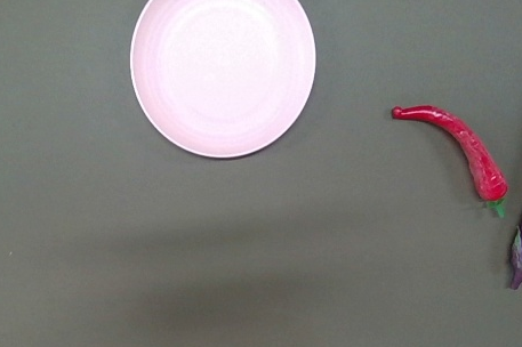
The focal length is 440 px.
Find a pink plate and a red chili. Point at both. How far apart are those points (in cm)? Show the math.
Pink plate: at (223, 49), depth ≈ 47.8 cm
Red chili: at (490, 182), depth ≈ 49.0 cm
Gap in the image plane ≈ 33.1 cm
Depth gap = 49.0 - 47.8 = 1.2 cm
Straight-line distance = sqrt(gap in the image plane^2 + depth gap^2) = sqrt(33.1^2 + 1.2^2) = 33.1 cm
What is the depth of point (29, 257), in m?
0.55
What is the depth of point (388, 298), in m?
0.54
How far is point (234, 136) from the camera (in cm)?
49.4
